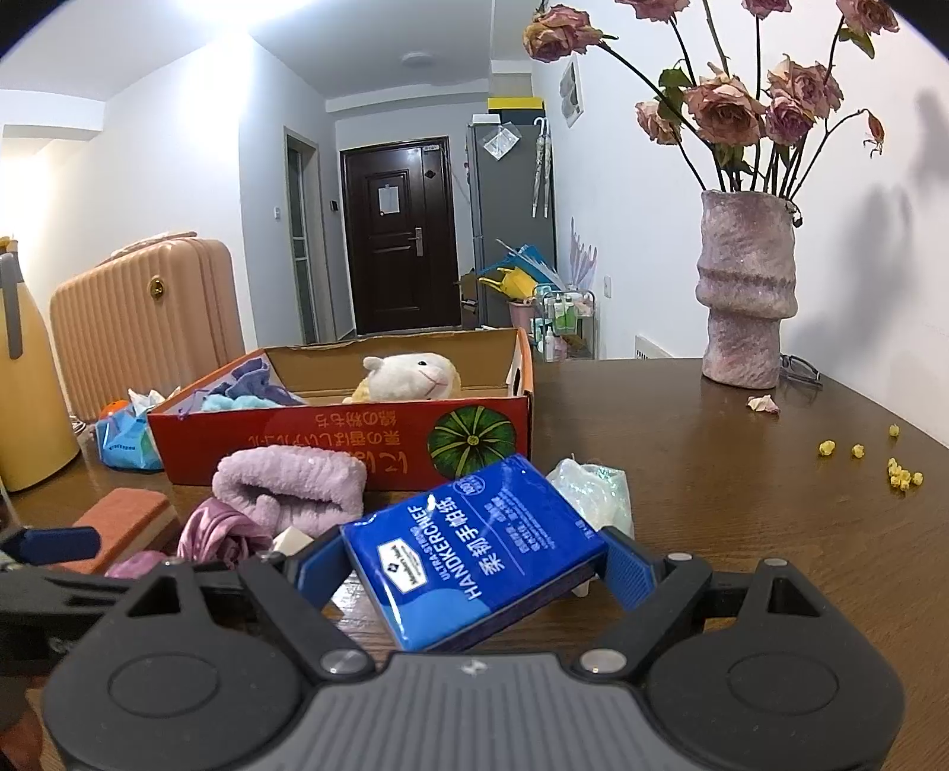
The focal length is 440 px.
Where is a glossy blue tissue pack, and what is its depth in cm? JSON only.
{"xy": [474, 549], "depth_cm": 12.1}
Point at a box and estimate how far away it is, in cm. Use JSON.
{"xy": [344, 442], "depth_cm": 29.8}
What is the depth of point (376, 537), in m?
0.124
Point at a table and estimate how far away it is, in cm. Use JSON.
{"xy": [741, 475], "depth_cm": 29.8}
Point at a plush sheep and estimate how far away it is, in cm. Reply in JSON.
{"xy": [409, 374], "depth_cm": 31.6}
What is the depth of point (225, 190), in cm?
213.0
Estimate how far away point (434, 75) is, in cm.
319.6
